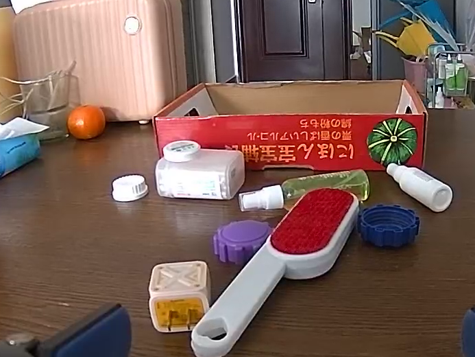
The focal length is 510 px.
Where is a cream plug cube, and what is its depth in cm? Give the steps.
Location: (177, 285)
Edges: (178, 262), (180, 331)
Span in pixels = √((180 − 178)² + (331 − 262)²) = 69 px
True span ≈ 4.8 cm
Depth = focal length × true span ÷ span in pixels = 510 × 4.8 ÷ 69 = 35.5 cm
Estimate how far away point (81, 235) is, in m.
0.472
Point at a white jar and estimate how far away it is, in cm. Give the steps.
Location: (188, 171)
Edges: (156, 168), (244, 172)
Span in pixels = √((244 − 156)² + (172 − 168)²) = 88 px
True span ≈ 9.5 cm
Depth = focal length × true span ÷ span in pixels = 510 × 9.5 ÷ 88 = 55.1 cm
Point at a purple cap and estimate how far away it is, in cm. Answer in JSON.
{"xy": [237, 242], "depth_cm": 41.7}
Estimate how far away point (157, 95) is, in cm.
83.7
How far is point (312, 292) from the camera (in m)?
0.375
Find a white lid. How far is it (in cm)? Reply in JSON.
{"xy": [127, 186], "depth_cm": 55.0}
